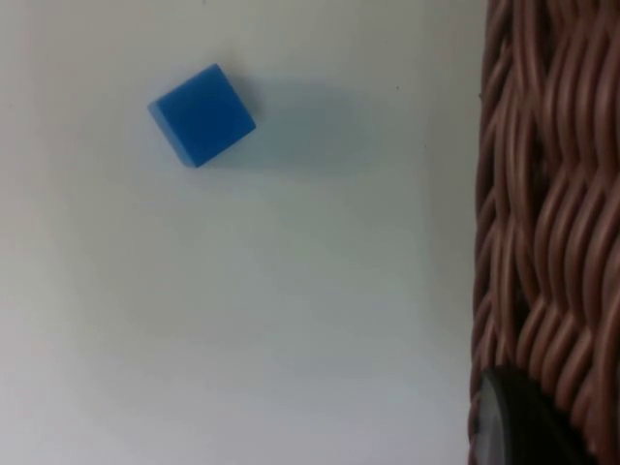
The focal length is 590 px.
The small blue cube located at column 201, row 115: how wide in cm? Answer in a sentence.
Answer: To grasp the small blue cube located at column 201, row 115, the gripper must open about 3.5 cm.
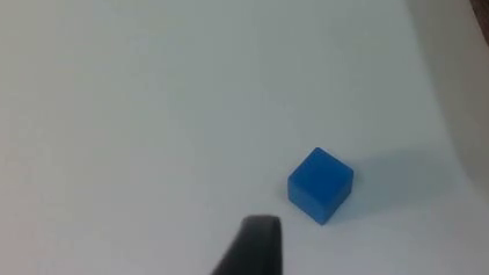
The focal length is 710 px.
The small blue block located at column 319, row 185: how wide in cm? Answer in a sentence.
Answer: To grasp the small blue block located at column 319, row 185, the gripper must open about 3.4 cm.
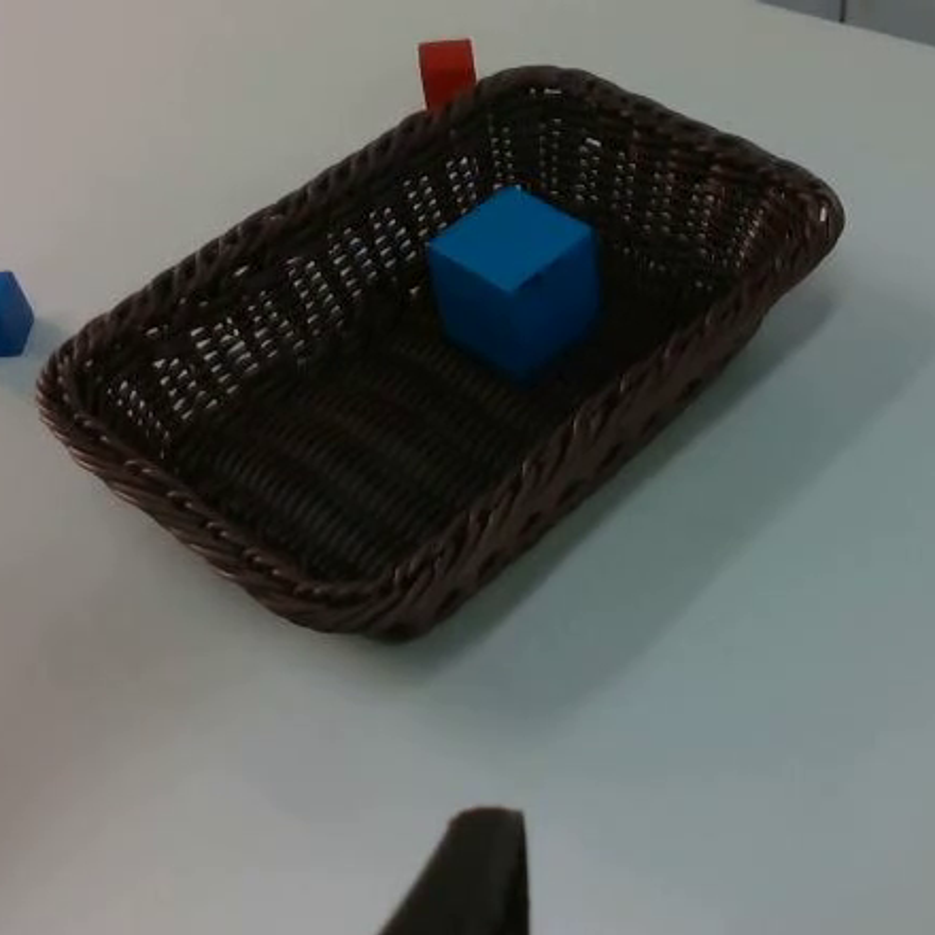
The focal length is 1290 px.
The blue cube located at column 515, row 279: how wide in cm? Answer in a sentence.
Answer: To grasp the blue cube located at column 515, row 279, the gripper must open about 7.8 cm.
